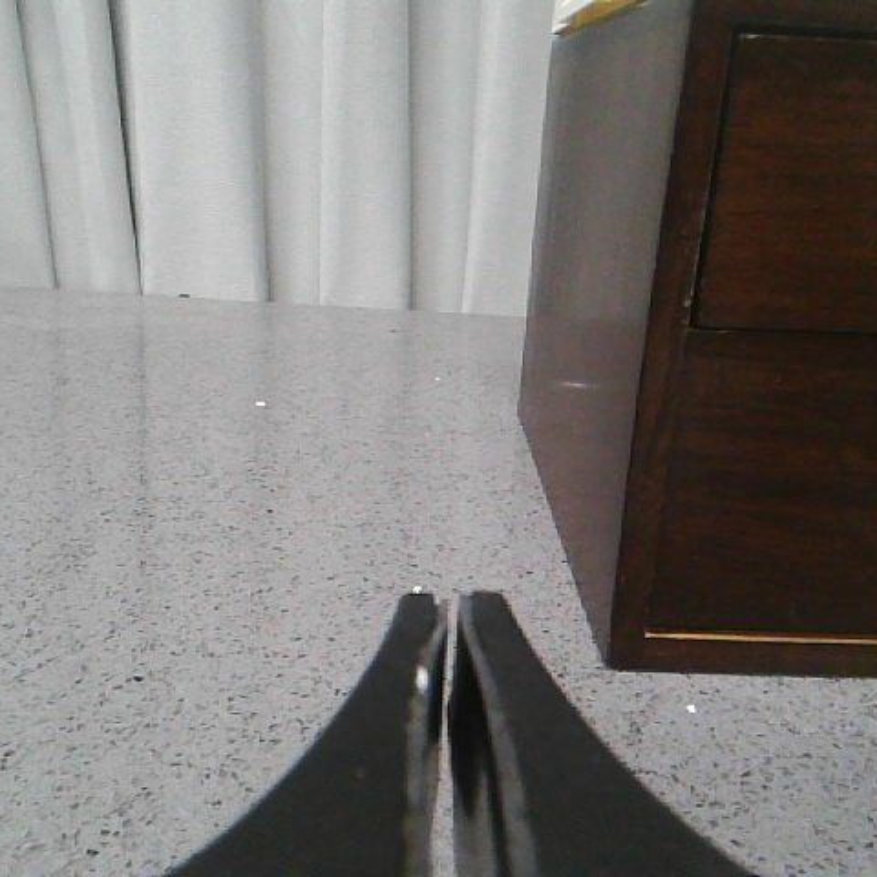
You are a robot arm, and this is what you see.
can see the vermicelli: NO
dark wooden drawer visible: YES
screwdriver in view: NO
